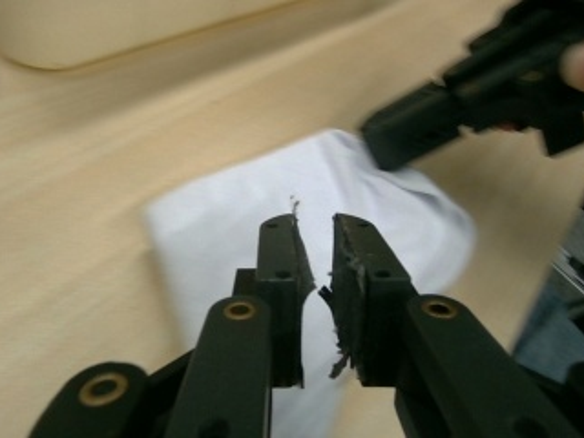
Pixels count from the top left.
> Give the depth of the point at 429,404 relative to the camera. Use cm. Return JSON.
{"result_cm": 6.6}
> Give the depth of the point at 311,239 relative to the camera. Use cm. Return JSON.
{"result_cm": 16.1}
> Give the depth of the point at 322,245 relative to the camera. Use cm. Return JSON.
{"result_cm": 16.1}
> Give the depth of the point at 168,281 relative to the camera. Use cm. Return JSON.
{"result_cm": 14.7}
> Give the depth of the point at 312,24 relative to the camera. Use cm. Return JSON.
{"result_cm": 26.5}
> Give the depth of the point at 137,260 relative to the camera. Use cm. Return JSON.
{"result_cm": 15.2}
